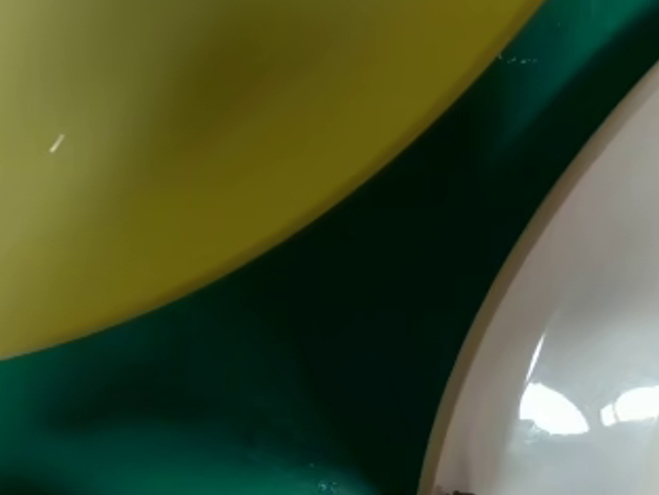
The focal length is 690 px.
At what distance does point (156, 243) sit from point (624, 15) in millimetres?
63

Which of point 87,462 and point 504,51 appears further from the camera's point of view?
point 87,462

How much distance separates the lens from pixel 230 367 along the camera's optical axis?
9.7 centimetres

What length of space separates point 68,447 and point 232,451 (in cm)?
2.3

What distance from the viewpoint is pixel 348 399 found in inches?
3.81

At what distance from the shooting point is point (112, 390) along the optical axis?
9.9 cm

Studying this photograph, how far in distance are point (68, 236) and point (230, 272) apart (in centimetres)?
2.0

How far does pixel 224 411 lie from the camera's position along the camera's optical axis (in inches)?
3.89

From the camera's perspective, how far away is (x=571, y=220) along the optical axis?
85mm

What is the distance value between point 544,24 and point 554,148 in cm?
1.5

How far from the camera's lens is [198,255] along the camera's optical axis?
3.53 inches

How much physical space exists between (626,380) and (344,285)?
1.63 inches

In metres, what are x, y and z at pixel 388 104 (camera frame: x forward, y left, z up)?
(0.081, -0.007, 0.017)

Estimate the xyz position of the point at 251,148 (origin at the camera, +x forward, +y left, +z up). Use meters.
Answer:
(0.085, 0.009, 0.012)

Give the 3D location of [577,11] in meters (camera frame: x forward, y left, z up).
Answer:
(0.078, -0.029, 0.028)

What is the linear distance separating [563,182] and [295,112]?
0.034 m

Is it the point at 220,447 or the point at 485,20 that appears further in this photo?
the point at 220,447

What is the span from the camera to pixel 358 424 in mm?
98

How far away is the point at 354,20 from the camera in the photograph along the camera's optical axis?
0.078 metres

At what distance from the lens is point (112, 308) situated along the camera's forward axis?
0.093 meters
